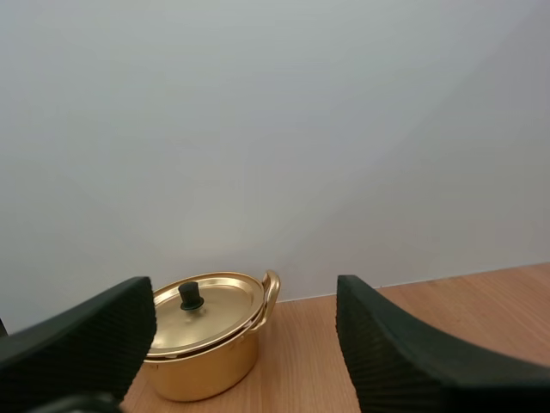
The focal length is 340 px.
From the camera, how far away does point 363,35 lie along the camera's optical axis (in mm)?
415

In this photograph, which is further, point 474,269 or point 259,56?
point 474,269

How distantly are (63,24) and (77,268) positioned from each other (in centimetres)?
33.3

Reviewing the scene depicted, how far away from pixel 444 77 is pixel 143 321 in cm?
46.0

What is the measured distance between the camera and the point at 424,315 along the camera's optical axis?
16.71 inches

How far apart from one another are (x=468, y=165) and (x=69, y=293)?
622 mm

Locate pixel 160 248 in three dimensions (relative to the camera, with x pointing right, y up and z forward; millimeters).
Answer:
(-179, -63, 494)

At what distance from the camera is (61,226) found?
0.48 m

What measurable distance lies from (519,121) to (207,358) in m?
0.49

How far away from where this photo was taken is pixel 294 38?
1.360ft

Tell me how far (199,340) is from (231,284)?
0.12 m

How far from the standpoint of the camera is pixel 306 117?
1.451ft

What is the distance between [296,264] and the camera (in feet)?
1.64

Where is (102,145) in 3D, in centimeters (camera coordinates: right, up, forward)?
(-24.1, 8.1, 44.8)

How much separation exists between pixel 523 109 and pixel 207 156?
42.9 centimetres

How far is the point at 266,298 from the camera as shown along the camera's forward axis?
0.39m

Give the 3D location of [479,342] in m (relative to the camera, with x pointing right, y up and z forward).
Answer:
(0.218, -0.150, 0.363)

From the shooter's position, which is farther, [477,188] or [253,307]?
[477,188]

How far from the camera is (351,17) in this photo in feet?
1.34

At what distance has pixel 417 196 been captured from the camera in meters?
0.47

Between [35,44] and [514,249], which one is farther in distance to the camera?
[514,249]
